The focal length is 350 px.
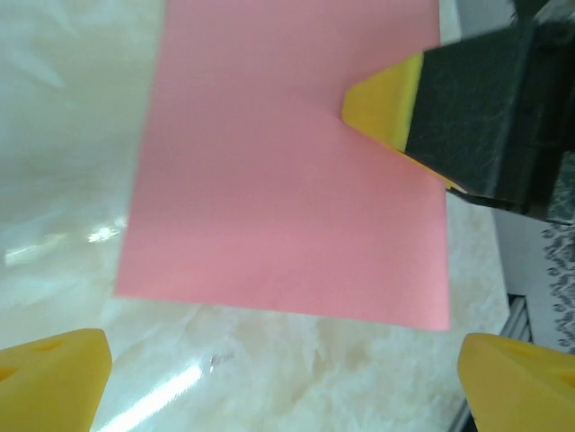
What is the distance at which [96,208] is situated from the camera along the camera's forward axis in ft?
0.475

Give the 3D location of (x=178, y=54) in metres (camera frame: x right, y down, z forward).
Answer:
(-0.051, -0.081, 0.172)

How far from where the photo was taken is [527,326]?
0.563 m

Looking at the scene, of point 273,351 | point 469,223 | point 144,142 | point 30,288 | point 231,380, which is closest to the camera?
point 30,288

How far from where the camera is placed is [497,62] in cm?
10.4

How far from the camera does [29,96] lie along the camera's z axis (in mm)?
131

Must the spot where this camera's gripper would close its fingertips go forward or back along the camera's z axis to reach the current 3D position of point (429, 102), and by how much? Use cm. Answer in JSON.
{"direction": "forward", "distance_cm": 1.8}

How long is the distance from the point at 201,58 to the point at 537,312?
2.026 feet

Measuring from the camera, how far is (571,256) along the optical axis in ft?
1.613

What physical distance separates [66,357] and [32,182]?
0.083 m

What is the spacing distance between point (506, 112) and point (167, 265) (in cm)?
14.4

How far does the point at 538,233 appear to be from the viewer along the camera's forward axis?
50.7cm

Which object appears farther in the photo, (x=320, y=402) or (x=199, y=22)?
(x=320, y=402)

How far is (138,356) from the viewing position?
0.153m

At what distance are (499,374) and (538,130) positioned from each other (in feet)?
0.231

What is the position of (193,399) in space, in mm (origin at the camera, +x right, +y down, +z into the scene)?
(-43, 87, 169)

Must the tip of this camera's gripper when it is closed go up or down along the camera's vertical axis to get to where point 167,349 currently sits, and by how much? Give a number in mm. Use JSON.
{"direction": "down", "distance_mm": 26}

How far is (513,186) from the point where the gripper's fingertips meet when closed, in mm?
83

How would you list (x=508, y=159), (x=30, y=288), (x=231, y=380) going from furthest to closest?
1. (x=231, y=380)
2. (x=30, y=288)
3. (x=508, y=159)

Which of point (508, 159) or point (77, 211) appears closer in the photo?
point (508, 159)

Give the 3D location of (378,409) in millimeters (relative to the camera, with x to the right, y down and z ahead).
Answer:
(75, 148, 273)

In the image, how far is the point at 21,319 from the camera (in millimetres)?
126

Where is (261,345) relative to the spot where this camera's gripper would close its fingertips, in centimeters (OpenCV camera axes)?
(-1.2, 3.7, 10.5)

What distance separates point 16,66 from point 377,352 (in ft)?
0.912

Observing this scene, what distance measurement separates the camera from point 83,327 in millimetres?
139

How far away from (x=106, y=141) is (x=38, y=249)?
5.1 centimetres

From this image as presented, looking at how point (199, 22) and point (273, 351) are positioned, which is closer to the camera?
point (199, 22)
